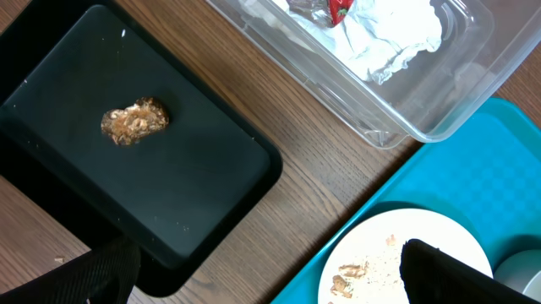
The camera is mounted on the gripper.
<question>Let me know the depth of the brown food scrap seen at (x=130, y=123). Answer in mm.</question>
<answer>272</answer>
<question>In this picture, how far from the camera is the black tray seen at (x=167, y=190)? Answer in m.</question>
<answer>0.296</answer>
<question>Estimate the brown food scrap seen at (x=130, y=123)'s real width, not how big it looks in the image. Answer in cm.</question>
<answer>3.2</answer>
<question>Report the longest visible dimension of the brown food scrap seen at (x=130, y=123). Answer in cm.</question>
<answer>6.5</answer>
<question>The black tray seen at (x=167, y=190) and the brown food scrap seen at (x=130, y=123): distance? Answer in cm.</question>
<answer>7.9</answer>
